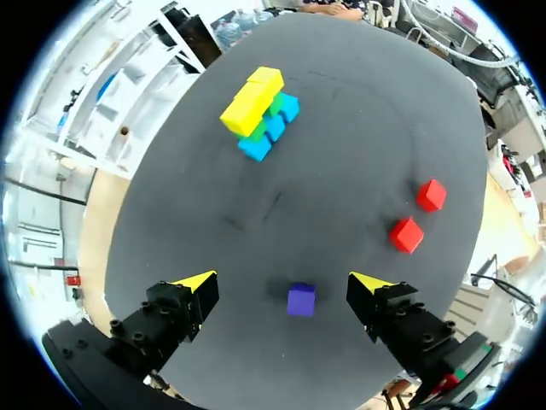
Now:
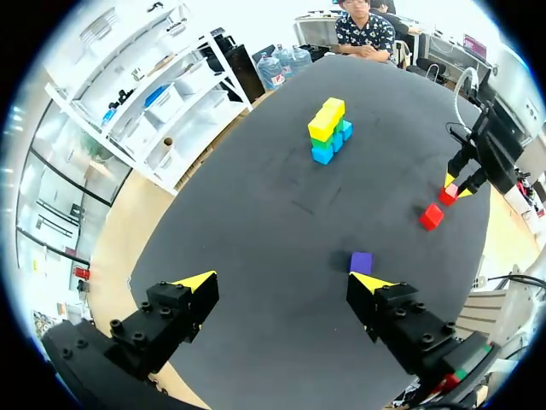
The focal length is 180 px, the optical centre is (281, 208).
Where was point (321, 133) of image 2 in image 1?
[240, 126]
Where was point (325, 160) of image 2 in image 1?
[259, 155]
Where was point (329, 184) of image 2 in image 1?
[265, 189]
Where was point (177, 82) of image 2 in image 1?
[126, 67]
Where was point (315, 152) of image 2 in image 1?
[242, 148]
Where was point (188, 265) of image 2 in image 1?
[142, 284]
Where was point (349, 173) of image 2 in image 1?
[291, 171]
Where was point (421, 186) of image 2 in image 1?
[395, 186]
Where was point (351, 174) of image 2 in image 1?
[294, 173]
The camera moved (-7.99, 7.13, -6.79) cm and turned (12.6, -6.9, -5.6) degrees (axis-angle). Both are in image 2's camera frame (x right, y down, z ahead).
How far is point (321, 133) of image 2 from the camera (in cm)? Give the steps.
In image 1: (240, 126)
Lens distortion: too large to triangulate
Estimated depth ≈ 26.9 cm
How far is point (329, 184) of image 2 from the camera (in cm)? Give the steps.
In image 1: (265, 189)
Lens distortion: small
Without the rotation = (265, 189) rotated by (-12.6, 6.9, 5.6) degrees = (287, 228)
Disparity in y = 228 - 184 = 44 px
Pixels from centre = 228 - 208 = 20 px
Depth = (focal length × move down - pixels from centre × move ahead) / disparity = (180 × 7.13 - 20 × (-6.79)) / 44 = (1283.4 - (-135.8)) / 44 = 1419.2 / 44 = 32.3 cm
